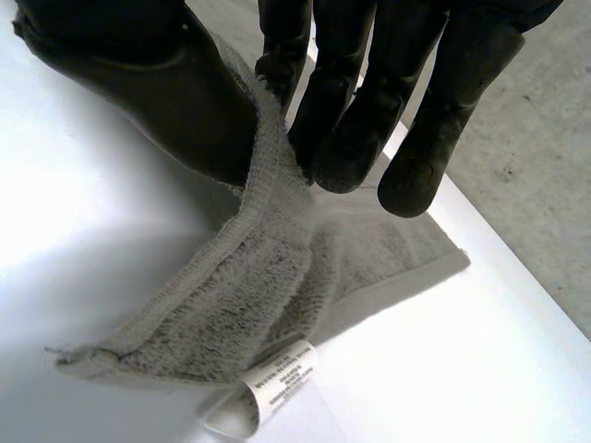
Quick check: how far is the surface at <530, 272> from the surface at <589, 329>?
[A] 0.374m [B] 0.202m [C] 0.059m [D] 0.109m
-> D
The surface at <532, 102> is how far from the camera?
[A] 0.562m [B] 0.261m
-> A
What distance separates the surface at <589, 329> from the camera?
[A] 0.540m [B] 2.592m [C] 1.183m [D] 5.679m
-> A
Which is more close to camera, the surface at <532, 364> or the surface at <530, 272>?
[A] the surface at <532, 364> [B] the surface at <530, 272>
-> A
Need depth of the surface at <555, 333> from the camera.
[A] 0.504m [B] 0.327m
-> A
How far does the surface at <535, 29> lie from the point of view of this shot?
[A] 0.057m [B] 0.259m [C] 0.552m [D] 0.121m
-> C
